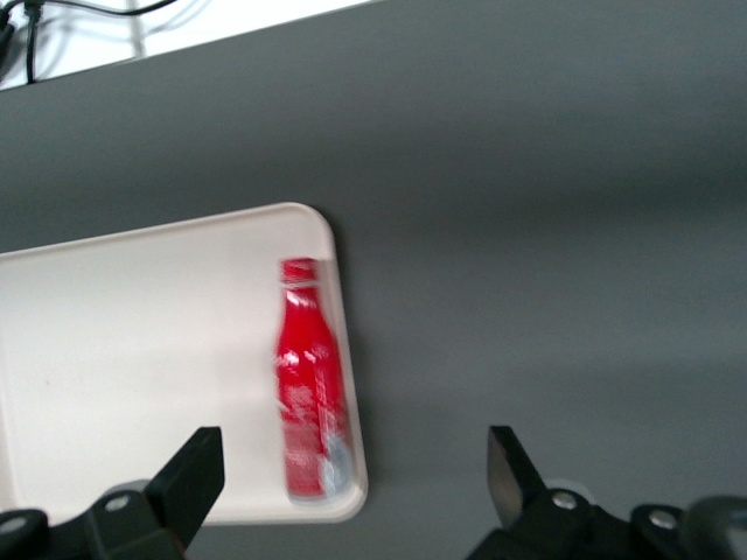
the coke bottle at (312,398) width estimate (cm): 5.1
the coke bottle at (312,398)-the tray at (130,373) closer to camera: coke bottle
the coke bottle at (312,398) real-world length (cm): 19.1
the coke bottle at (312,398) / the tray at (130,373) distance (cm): 19.4
